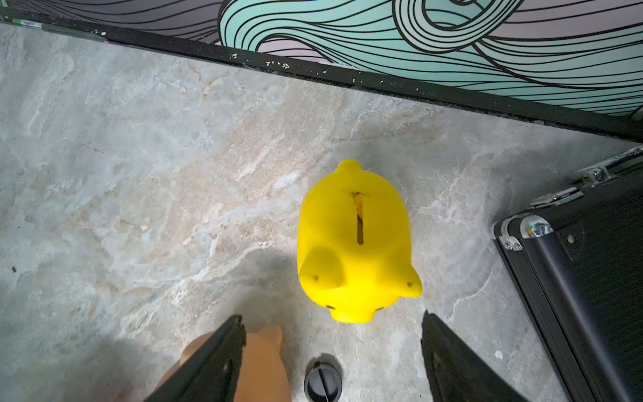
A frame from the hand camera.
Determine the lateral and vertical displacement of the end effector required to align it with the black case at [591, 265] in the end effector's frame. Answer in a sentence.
To line the gripper up with the black case at [591, 265] in its own frame, it should move 8.7 inches to the right and 1.7 inches down.

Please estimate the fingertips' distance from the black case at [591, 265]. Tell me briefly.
Something like 9.5 inches.

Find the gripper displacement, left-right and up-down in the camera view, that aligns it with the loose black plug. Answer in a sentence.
Move 0.2 inches to the left and 6.5 inches down.

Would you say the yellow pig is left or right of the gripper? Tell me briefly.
The yellow pig? right.

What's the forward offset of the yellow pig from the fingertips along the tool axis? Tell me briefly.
2.5 inches along the approach axis.

